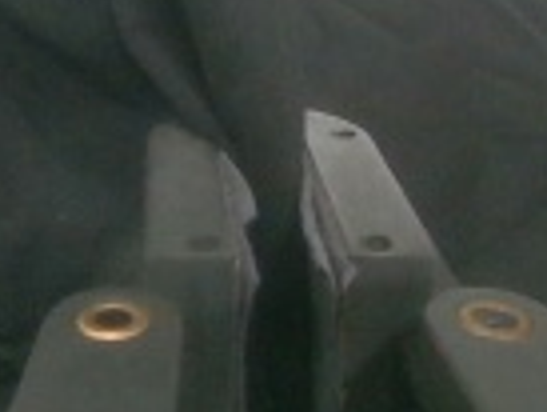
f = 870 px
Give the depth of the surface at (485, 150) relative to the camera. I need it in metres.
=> 0.207 m
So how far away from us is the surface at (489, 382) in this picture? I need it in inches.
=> 2.7 in
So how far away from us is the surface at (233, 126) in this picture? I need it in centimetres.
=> 9.9 cm
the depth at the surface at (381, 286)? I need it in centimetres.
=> 8.0 cm
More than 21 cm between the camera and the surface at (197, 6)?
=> nope
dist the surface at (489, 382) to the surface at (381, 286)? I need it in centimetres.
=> 1.4 cm
